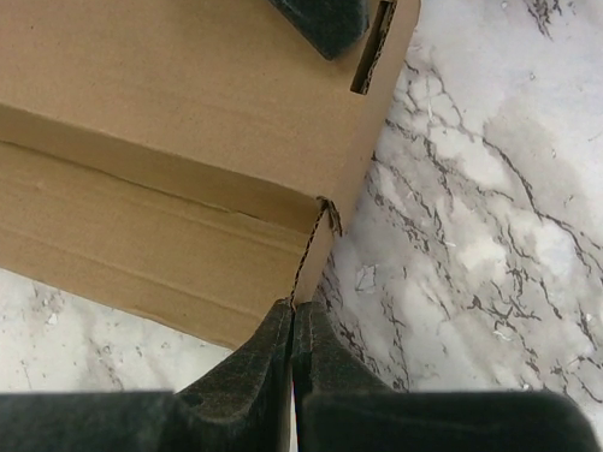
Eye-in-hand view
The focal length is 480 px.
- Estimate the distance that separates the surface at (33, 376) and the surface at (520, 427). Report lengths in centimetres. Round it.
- The distance from the surface at (33, 376) to the surface at (520, 427) is 23 centimetres.
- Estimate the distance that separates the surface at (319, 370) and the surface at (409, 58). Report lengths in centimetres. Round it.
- The distance from the surface at (319, 370) to the surface at (409, 58) is 14 centimetres.
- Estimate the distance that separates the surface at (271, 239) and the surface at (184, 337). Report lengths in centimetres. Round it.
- The distance from the surface at (271, 239) to the surface at (184, 337) is 6 centimetres.
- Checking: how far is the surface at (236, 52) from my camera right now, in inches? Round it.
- The camera sees the surface at (236, 52) at a depth of 5 inches.
